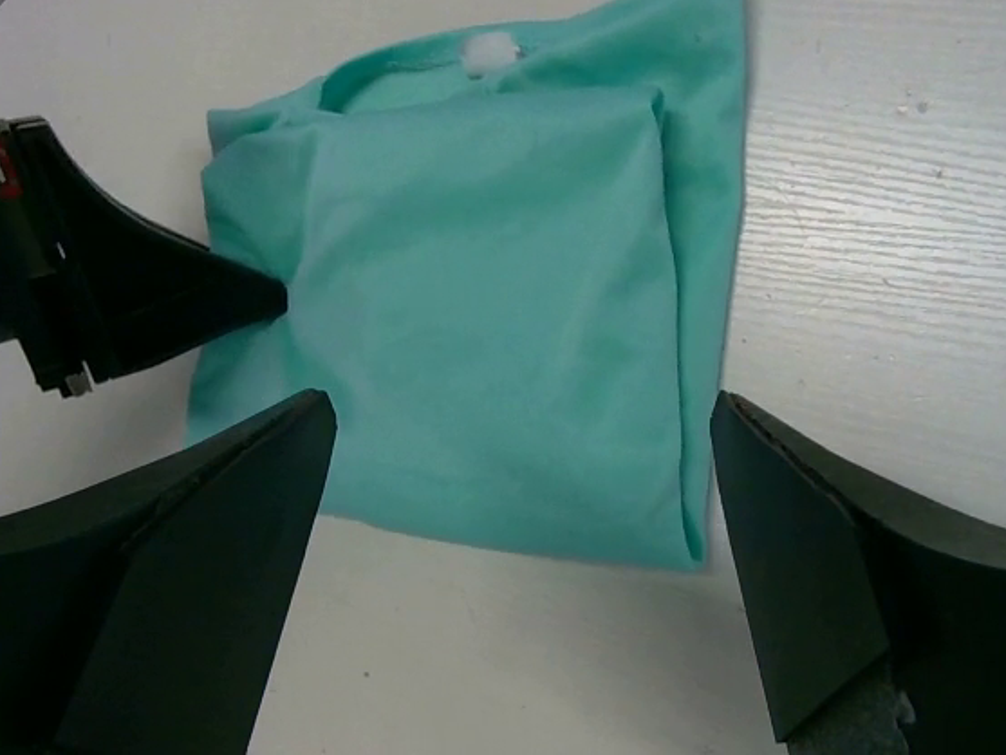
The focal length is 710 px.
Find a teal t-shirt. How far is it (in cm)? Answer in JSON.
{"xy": [499, 288], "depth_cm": 26.6}
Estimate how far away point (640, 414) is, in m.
0.257
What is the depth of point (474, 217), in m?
0.272
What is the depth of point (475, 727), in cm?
28.6
